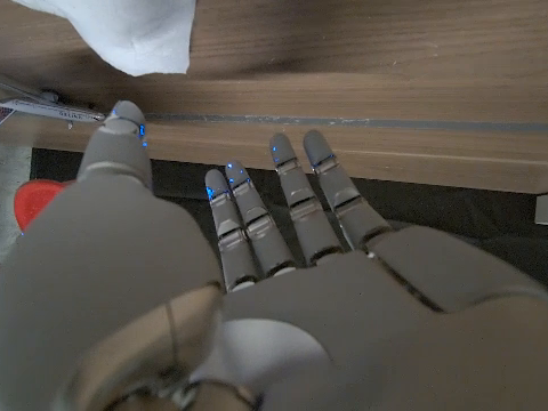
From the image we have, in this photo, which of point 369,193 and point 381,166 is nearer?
point 381,166

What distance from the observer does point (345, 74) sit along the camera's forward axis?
19.7 cm

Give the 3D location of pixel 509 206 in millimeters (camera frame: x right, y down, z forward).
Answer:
(391, 2, 469)

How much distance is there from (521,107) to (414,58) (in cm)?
10.8

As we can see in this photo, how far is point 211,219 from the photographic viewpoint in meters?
0.576

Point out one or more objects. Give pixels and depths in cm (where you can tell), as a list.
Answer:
- cloth [134, 34]
- plane [32, 111]: 29.6 cm

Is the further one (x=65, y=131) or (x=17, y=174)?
(x=17, y=174)

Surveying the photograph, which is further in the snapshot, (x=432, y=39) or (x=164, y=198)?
(x=164, y=198)

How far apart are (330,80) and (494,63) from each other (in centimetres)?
9.7

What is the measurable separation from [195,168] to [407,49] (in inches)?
20.04

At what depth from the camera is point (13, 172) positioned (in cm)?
73.3

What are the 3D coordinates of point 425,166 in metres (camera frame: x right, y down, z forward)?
(0.213, -0.051, 0.388)

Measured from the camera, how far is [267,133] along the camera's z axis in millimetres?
336

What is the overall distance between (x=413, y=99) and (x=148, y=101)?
0.265 metres

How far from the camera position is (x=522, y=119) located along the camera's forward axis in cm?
23.3

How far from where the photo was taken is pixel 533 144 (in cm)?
27.7

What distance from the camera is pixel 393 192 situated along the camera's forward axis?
1.660 feet

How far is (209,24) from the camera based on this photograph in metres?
0.159
